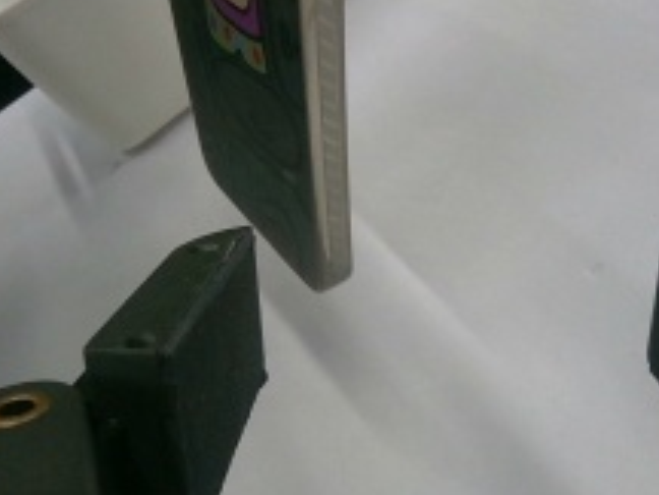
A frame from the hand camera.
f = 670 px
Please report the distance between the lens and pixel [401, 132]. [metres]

Approximately 0.306 metres.

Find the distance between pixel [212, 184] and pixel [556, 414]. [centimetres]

Around 21.0 centimetres, point to point.

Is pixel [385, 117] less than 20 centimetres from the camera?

no

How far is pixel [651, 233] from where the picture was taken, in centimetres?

About 21.6 centimetres from the camera.

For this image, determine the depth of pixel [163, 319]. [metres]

The depth is 0.080 metres.

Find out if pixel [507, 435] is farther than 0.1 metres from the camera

yes

